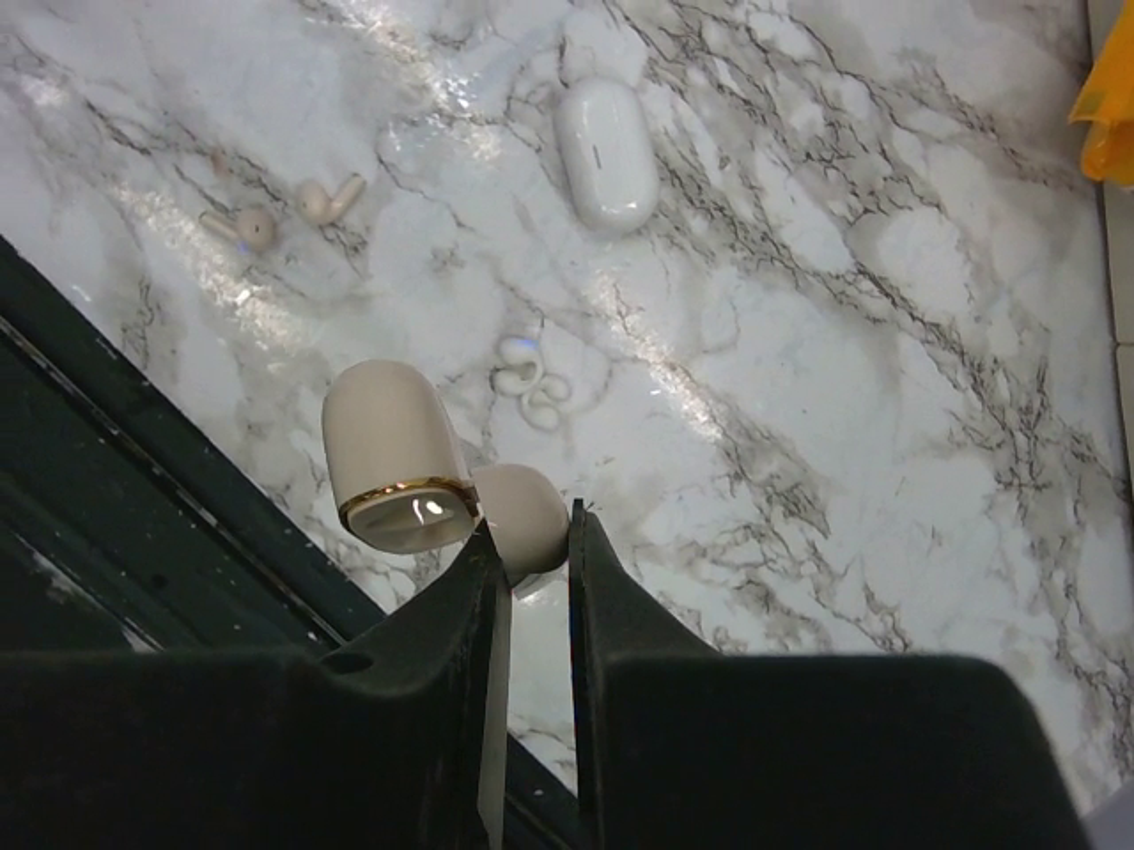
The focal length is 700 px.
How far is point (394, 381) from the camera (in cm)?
12.6
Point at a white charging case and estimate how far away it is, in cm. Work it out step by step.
Pixel: (599, 119)
Edges: (588, 78), (627, 233)
Size in the image = √((627 − 588)² + (233 − 78)²) = 160 px
Real size ≈ 6.7 cm
Depth = focal length × real size ÷ size in the image = 700 × 6.7 ÷ 160 = 29.3 cm
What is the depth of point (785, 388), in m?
0.36
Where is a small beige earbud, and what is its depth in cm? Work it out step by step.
Pixel: (321, 211)
Edges: (300, 205), (357, 197)
Size in the image = √((357 − 300)² + (205 − 197)²) = 58 px
Real size ≈ 2.4 cm
Depth = focal length × real size ÷ size in the image = 700 × 2.4 ÷ 58 = 29.0 cm
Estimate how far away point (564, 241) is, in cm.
33.2
